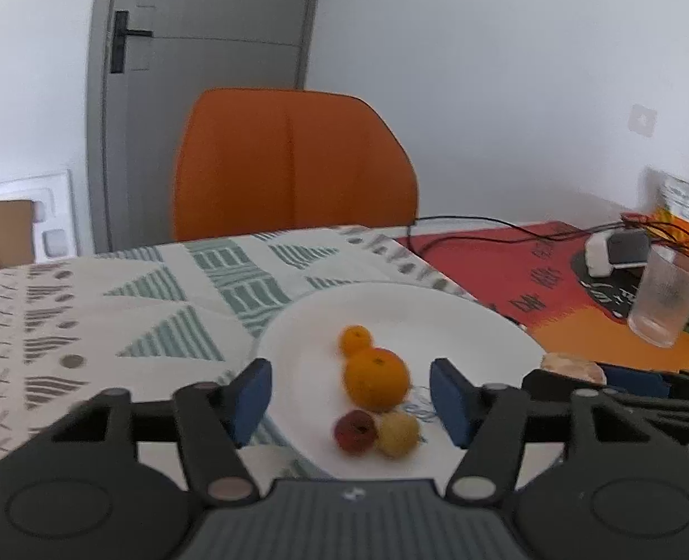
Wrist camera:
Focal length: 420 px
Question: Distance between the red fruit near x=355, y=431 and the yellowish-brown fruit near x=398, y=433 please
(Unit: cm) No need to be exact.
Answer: That's roughly 2 centimetres.

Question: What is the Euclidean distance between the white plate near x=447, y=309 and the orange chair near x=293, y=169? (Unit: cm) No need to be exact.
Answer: It's about 51 centimetres.

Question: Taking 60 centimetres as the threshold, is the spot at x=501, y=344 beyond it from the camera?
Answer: No

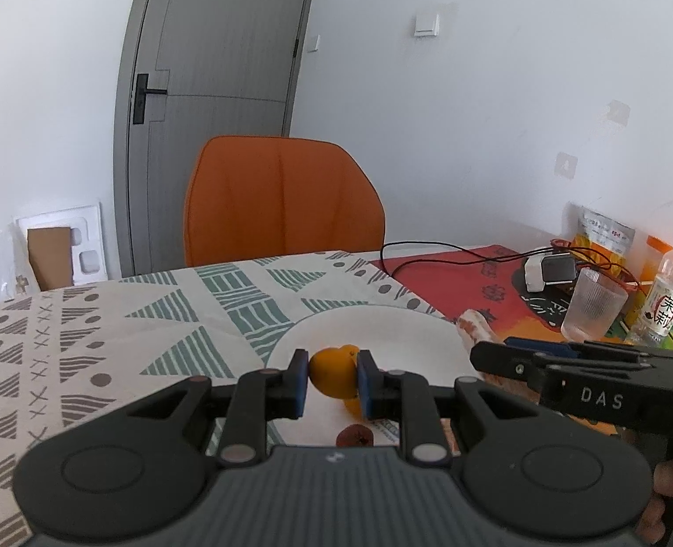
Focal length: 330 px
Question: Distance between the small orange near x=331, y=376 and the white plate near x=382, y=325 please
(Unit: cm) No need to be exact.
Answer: That's roughly 17 centimetres.

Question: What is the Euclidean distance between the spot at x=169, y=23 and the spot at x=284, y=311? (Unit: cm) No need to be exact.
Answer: It's about 148 centimetres.

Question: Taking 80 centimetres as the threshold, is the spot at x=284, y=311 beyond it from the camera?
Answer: No

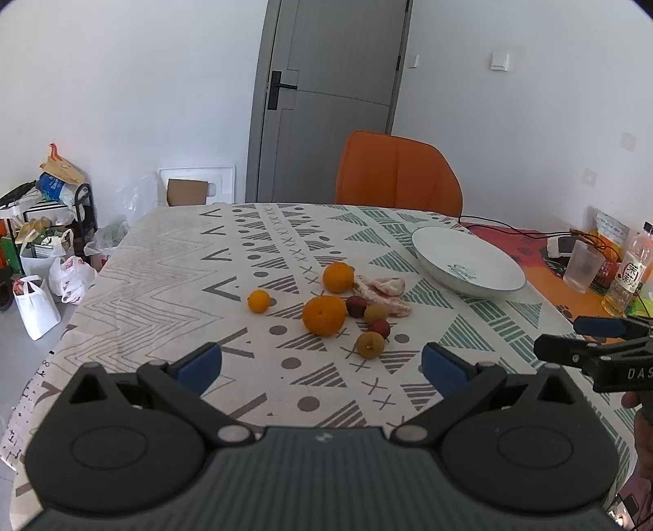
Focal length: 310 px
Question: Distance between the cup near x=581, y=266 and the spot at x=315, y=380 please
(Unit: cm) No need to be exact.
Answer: That's roughly 63 centimetres.

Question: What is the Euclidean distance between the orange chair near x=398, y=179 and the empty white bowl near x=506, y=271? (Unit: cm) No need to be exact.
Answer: It's about 59 centimetres.

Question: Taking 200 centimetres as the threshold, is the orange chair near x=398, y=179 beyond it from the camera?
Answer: No

